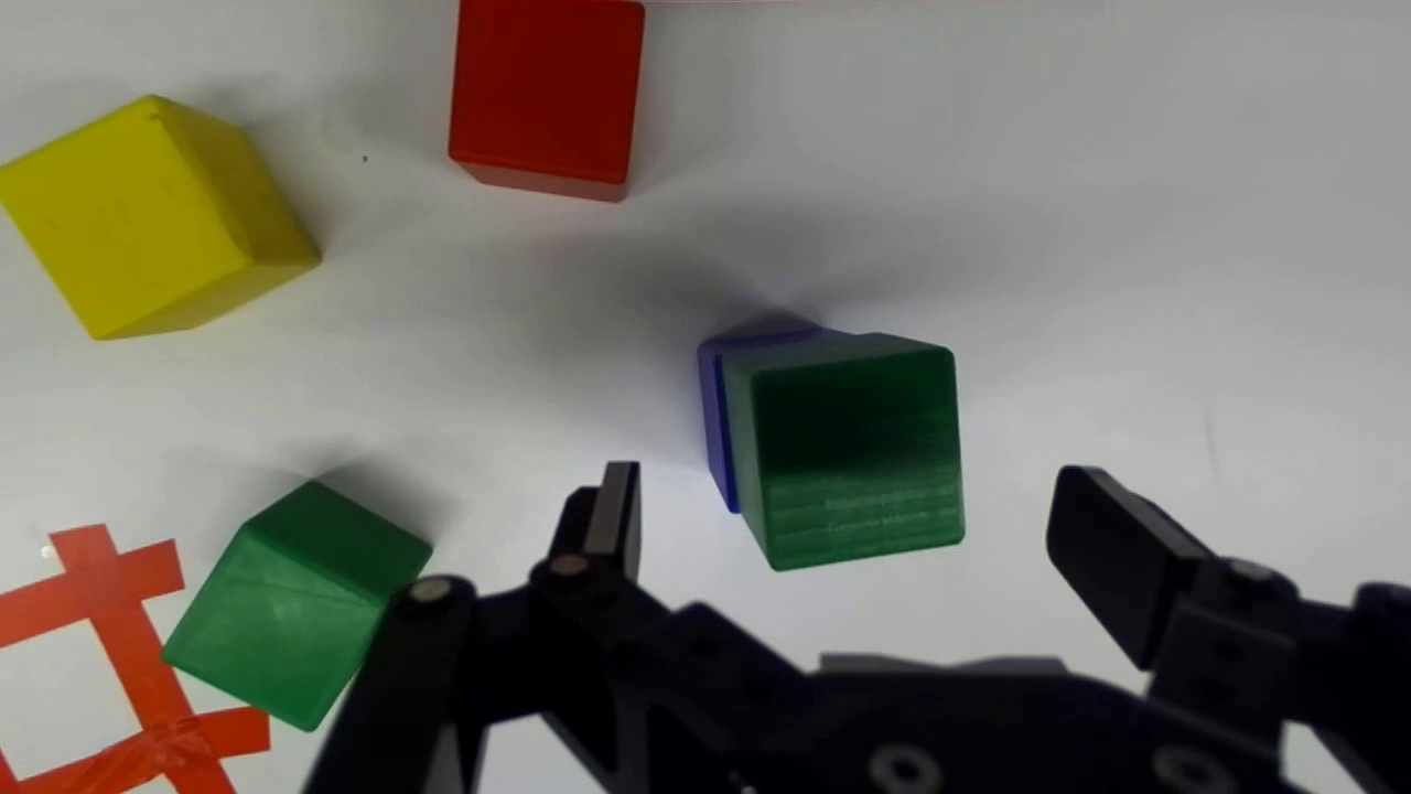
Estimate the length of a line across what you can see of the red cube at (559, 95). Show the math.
True span ≈ 5.0 cm
Endpoints: (453, 87), (635, 102)
Span in the image = √((635 − 453)² + (102 − 87)²) = 183 px
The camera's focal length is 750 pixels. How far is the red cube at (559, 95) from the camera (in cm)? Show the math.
Depth = focal length × true span ÷ span in the image = 750 × 5.0 ÷ 183 = 20.5 cm
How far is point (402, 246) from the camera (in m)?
0.257
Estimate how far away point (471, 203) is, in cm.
25.7
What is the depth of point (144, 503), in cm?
26.0
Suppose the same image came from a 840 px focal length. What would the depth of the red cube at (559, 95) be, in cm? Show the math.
Depth = focal length × true span ÷ span in the image = 840 × 5.0 ÷ 183 = 23.0 cm
